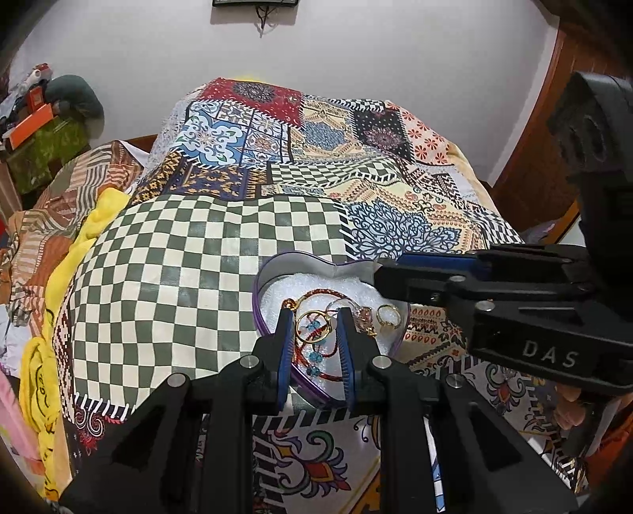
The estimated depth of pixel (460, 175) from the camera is 515 mm.
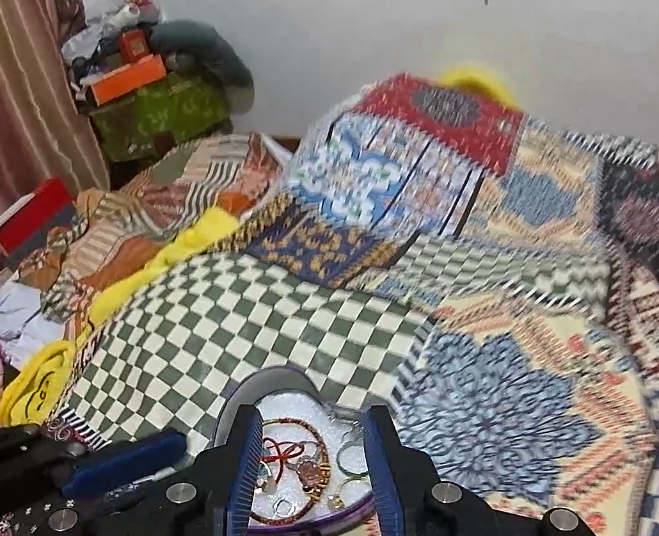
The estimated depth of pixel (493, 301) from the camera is 277 mm.
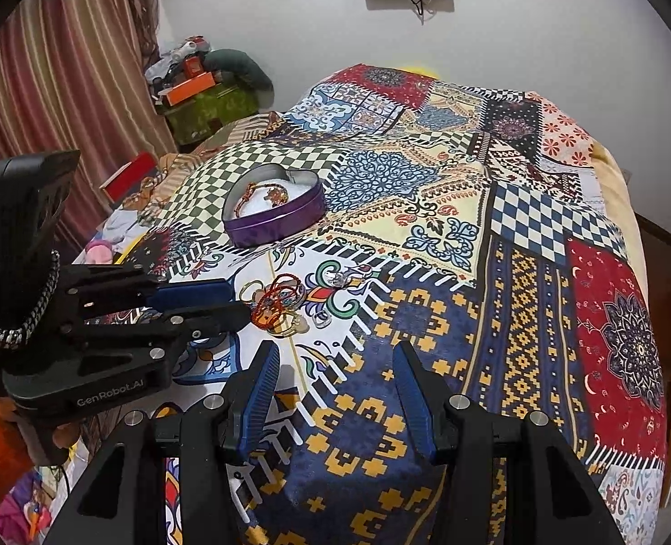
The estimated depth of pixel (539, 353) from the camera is 136 mm.
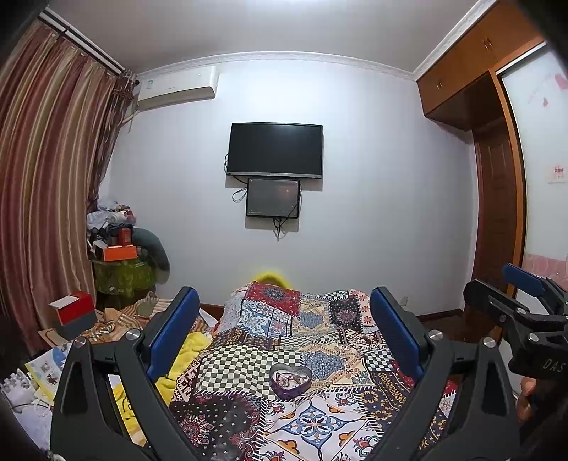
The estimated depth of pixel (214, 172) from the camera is 1675 mm.
